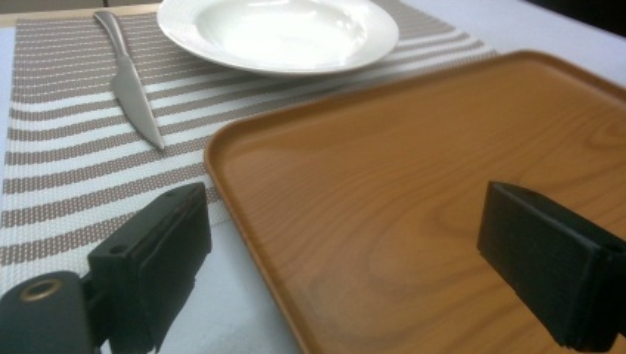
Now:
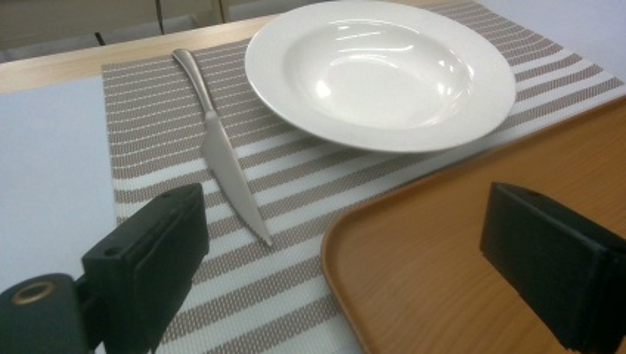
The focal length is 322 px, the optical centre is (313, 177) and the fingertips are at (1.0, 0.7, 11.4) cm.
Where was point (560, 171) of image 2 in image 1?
[434, 105]
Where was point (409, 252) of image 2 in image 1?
[292, 156]
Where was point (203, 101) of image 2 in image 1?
[118, 49]
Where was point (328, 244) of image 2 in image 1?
[212, 147]
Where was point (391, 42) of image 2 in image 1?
[297, 8]
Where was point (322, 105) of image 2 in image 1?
[232, 54]
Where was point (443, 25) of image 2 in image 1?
out of view
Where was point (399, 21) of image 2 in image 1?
out of view
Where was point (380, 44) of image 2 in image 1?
[288, 11]
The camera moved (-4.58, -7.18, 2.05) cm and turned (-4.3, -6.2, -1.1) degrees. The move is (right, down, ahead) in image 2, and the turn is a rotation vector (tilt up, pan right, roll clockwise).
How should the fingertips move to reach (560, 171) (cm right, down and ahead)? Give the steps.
Match in image 1: (434, 105)
Lens distortion: small
With the camera's turn undone = (434, 105) rotated by (4.3, 6.2, 1.1) degrees = (480, 78)
Parallax in y = 78 − 171 = -93 px
Pixels from centre = 78 − 177 = -99 px
Depth = (focal length × move down − pixels from centre × move ahead) / parallax = (322 × (-7.18) − (-99) × 2.05) / (-93) = (-2311.96 − (-202.95)) / (-93) = -2109.01 / (-93) = 22.7 cm
Right of the camera ≈ 17.6 cm
Down from the camera ≈ -0.4 cm
From the fingertips = (right, down, depth) − fingertips = (17.6, -0.4, 22.7) − (1.0, 0.7, 11.4) = (16.6, -1.1, 11.3) cm
Between the fingers? no
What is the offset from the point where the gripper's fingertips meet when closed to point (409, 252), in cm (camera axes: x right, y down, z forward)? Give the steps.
Match in image 1: (292, 156)
Lens distortion: small
With the camera's turn undone = (292, 156) rotated by (4.3, 6.2, 1.1) degrees = (328, 132)
Parallax in y = 132 − 252 = -120 px
Pixels from centre = 132 − 177 = -45 px
Depth = (focal length × move down − pixels from centre × move ahead) / parallax = (322 × (-7.18) − (-45) × 2.05) / (-120) = (-2311.96 − (-92.25)) / (-120) = -2219.71 / (-120) = 18.5 cm
Right of the camera = (x − centre x) × depth / focal length = (409 − 313) × 18.5 / 322 = 5.5 cm
Down from the camera = (y − centre y) × depth / focal length = (252 − 177) × 18.5 / 322 = 4.3 cm
From the fingertips = (right, down, depth) − fingertips = (5.5, 4.3, 18.5) − (1.0, 0.7, 11.4) = (4.5, 3.6, 7.1) cm
Between the fingers? no
